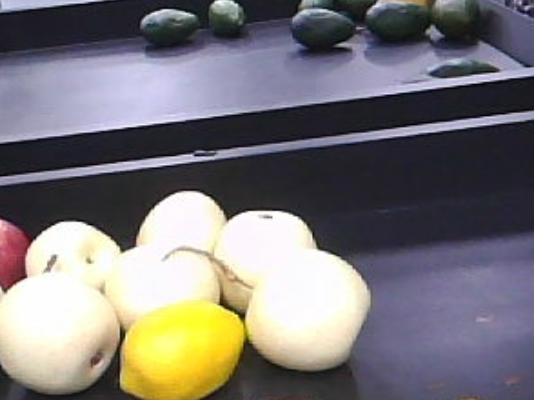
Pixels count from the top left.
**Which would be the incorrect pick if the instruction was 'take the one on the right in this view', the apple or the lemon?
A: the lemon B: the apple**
B

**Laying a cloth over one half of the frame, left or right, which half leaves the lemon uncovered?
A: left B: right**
B

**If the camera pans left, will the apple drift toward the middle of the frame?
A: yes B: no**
A

